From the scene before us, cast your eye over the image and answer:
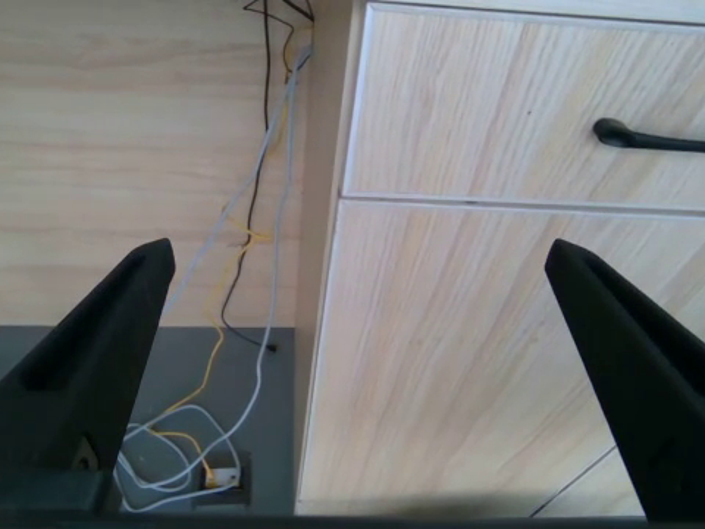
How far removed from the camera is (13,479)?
0.062 metres

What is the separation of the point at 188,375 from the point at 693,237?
1001 mm

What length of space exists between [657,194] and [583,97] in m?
0.128

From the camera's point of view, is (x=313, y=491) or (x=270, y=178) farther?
(x=270, y=178)

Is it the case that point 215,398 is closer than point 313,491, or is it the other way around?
point 313,491

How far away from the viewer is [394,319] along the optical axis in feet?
1.603

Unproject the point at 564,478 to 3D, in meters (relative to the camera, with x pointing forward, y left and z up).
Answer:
(0.818, -0.351, -0.357)

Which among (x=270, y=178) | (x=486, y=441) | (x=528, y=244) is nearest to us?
(x=528, y=244)

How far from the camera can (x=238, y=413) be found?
1.074m

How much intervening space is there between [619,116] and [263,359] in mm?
972

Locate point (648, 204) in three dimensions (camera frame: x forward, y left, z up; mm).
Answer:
(403, -236, 47)

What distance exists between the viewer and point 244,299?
1.132m

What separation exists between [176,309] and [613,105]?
1.049 metres

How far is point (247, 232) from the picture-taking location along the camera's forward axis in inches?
39.17

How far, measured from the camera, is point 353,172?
34.8 cm

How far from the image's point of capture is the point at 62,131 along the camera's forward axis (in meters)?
0.823

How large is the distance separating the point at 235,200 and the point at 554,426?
2.183 feet

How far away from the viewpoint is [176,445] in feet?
3.339

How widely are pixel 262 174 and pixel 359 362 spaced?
1.608ft

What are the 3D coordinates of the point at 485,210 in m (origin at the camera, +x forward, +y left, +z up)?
(0.390, -0.104, 0.041)

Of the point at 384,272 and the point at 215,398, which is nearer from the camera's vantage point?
the point at 384,272

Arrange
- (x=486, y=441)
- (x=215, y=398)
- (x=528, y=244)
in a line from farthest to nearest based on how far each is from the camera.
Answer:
(x=215, y=398) → (x=486, y=441) → (x=528, y=244)

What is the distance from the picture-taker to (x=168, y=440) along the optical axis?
1.022 metres
